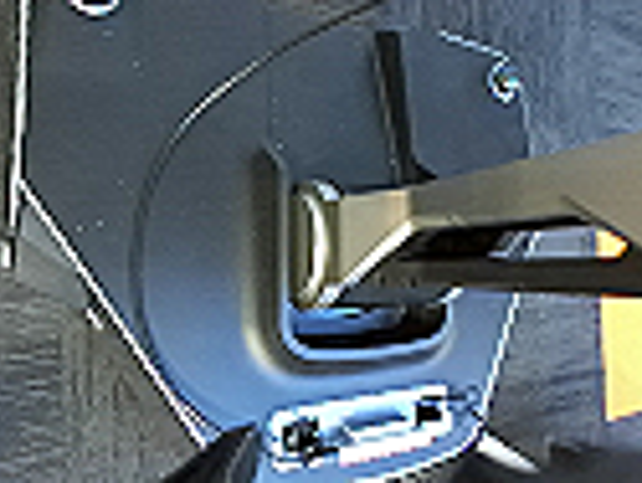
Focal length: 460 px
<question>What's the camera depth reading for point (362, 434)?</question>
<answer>46.5 centimeters.</answer>
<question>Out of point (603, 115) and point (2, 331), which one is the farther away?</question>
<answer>Point (603, 115).</answer>
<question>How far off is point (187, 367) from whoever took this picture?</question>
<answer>42.8 centimeters.</answer>
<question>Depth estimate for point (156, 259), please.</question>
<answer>43.0 centimeters.</answer>
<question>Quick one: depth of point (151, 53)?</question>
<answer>46.2 centimeters.</answer>
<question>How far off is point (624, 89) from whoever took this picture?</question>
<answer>136.7 centimeters.</answer>
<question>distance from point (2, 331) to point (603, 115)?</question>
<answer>149.9 centimeters.</answer>
